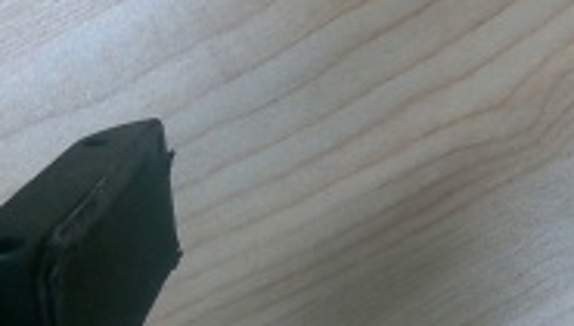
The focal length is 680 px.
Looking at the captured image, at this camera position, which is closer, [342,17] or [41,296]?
[41,296]

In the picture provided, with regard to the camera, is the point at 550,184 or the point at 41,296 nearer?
the point at 41,296

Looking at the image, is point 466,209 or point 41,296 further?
point 466,209

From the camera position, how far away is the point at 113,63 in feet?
0.559

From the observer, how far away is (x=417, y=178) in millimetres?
158

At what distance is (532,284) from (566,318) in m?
0.011

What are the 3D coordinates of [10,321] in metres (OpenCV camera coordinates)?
(-0.029, 0.017, 0.076)

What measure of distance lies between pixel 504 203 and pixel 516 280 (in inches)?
0.73

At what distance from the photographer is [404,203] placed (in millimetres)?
157

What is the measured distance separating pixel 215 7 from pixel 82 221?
0.098 meters

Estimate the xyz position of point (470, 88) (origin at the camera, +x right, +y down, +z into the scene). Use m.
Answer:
(0.045, -0.018, 0.160)

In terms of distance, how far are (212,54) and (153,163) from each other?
0.226 ft

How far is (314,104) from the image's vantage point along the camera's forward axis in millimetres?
163

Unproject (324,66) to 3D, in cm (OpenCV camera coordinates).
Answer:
(0.9, -2.3, 16.4)

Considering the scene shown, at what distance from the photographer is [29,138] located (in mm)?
170

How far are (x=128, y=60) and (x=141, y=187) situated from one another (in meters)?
0.078

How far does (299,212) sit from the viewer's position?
0.524 ft

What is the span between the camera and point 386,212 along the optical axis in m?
0.157

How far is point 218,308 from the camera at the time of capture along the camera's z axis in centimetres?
15.9

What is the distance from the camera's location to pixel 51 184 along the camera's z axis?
91 millimetres

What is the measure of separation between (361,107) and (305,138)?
0.015 m
